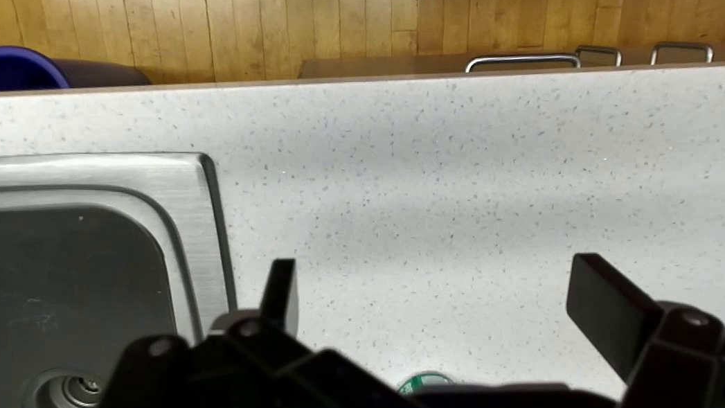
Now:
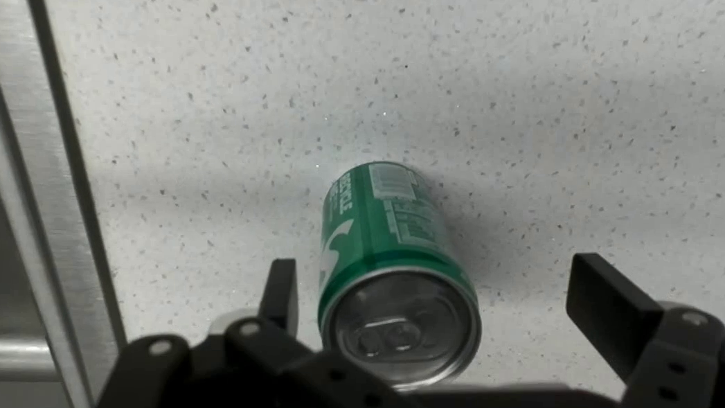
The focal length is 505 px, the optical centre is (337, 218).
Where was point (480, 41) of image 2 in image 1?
[480, 307]
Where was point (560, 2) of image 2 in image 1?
[521, 287]
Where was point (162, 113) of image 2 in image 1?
hidden
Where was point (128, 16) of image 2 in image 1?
hidden
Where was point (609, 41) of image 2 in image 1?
[550, 303]
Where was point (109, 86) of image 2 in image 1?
hidden
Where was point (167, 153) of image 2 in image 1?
hidden
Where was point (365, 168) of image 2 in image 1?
[420, 380]
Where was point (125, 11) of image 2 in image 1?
hidden
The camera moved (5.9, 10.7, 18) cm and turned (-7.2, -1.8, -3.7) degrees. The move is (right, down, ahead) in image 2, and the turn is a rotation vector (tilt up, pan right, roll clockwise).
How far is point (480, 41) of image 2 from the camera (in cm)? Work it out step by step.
In image 1: (480, 307)
Lens distortion: small
Corrected for the turn = (480, 307) rotated by (7.2, 1.8, 3.7) degrees = (491, 253)
Parallax in y = 253 − 41 = 212 px
Pixels from centre = 253 − 218 = 35 px
Depth = (focal length × move down − pixels from centre × move ahead) / parallax = (505 × 10.7 − 35 × 18) / 212 = (5403.5 − 630) / 212 = 4773.5 / 212 = 22.5 cm
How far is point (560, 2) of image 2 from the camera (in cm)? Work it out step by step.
In image 1: (521, 287)
Lens distortion: small
Corrected for the turn = (521, 287) rotated by (7.2, 1.8, 3.7) degrees = (534, 236)
Parallax in y = 236 − 2 = 234 px
Pixels from centre = 236 − 218 = 18 px
Depth = (focal length × move down − pixels from centre × move ahead) / parallax = (505 × 10.7 − 18 × 18) / 234 = (5403.5 − 324) / 234 = 5079.5 / 234 = 21.7 cm
